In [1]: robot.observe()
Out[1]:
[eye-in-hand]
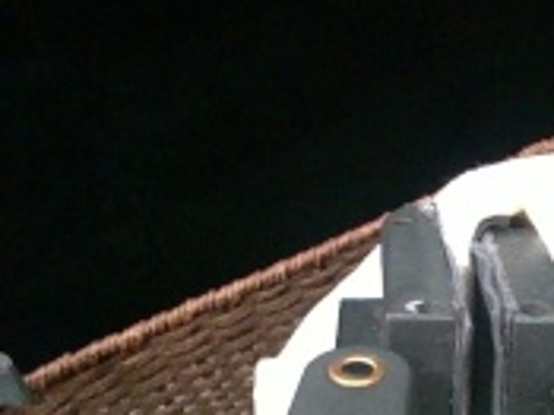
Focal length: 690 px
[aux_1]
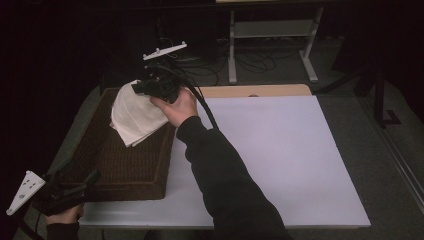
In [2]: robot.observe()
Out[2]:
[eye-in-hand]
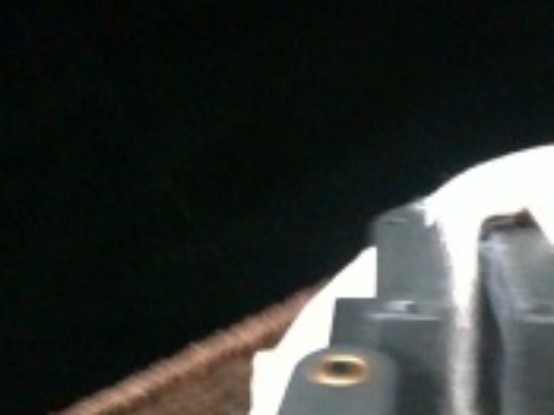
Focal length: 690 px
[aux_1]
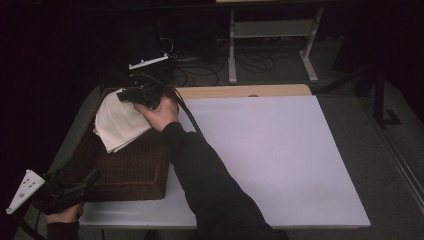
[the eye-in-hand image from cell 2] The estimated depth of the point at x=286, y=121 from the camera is 95.4cm.
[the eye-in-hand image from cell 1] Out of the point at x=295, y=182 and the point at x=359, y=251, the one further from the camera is the point at x=295, y=182.
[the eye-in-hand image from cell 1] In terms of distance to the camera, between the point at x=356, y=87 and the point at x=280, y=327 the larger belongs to the point at x=356, y=87.
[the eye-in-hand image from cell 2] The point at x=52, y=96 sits 87.3cm from the camera.
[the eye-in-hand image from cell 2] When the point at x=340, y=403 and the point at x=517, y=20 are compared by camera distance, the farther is the point at x=517, y=20.
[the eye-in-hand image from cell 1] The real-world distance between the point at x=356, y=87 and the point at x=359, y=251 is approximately 70.9cm.
